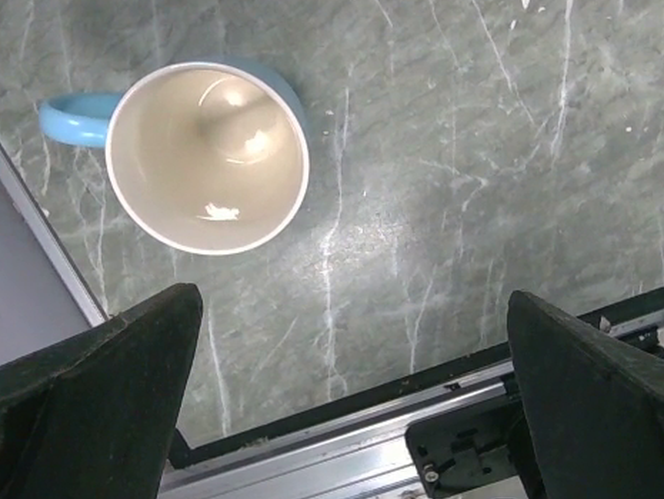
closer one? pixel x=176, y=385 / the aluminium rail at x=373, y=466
Of pixel x=176, y=385 and the aluminium rail at x=373, y=466, nearest the camera position is pixel x=176, y=385.
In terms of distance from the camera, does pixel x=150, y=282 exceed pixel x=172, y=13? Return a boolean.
true
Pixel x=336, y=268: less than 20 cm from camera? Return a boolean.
false
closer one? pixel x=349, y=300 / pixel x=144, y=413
Measured from the camera, the closer of pixel x=349, y=300 and pixel x=144, y=413 is pixel x=144, y=413.
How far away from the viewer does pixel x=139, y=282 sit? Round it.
In this image, the depth of pixel x=139, y=282 is roughly 37 cm.
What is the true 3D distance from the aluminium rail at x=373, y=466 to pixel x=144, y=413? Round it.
The distance from the aluminium rail at x=373, y=466 to pixel x=144, y=413 is 34 cm.
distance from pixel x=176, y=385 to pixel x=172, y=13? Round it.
Pixel x=176, y=385 and pixel x=172, y=13 are 24 cm apart.
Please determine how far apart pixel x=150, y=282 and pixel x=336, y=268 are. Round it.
Measured point to point, pixel x=150, y=282 and pixel x=336, y=268 are 12 cm apart.
